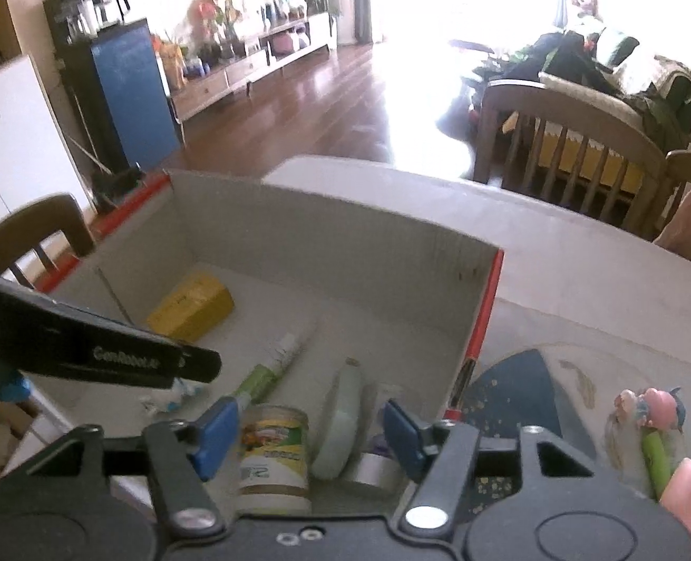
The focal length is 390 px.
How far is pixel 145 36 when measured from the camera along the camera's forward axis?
1650mm

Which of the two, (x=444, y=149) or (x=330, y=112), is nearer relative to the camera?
(x=444, y=149)

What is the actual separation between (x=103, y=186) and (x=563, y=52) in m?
2.52

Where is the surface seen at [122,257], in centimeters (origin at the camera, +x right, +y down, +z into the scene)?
(-18.6, -2.3, 29.3)

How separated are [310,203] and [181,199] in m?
0.14

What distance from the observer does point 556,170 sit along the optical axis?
2.750 feet

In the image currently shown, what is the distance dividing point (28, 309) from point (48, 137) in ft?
6.29

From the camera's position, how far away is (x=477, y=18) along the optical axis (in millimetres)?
3456

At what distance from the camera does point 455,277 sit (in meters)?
0.27

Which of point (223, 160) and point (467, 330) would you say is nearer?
point (467, 330)

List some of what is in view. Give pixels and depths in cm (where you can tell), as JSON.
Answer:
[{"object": "dark blue mat", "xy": [516, 403], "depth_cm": 27.6}, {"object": "small labelled jar", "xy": [274, 461], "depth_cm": 20.5}, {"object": "pale green correction tape dispenser", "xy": [342, 429], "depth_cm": 22.7}, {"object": "green pen", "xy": [653, 429]}, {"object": "silver roll", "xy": [374, 474], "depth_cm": 21.1}]

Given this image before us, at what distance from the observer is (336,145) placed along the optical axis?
7.190ft

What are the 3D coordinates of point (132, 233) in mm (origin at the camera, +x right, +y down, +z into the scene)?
(-178, -44, 297)

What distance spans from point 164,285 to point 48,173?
5.544 ft

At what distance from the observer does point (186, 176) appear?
31.4 centimetres

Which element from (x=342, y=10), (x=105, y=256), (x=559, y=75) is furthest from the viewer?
(x=342, y=10)

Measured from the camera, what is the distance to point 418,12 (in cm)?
375.1

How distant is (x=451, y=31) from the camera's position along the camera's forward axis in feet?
8.91
